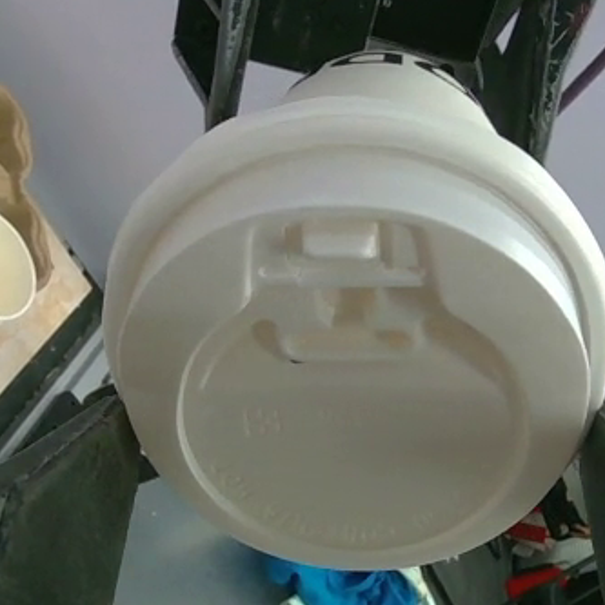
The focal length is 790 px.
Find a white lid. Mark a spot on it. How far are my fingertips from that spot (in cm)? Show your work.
Where the fingertips would meet: pixel (358, 406), depth: about 14.9 cm
White lid: pixel (364, 320), depth: about 12.4 cm
Forward = object depth - fingertip depth = 12.4 - 14.9 = -2.5 cm
Right of the fingertips: about 0.1 cm
Down from the fingertips: about -1.7 cm
Total distance = sqrt(forward^2 + right^2 + down^2) = sqrt((-2.5)^2 + 0.1^2 + (-1.7)^2) = 3.0 cm
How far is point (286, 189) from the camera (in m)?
0.11
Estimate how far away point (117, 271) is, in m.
0.13
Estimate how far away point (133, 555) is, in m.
0.80
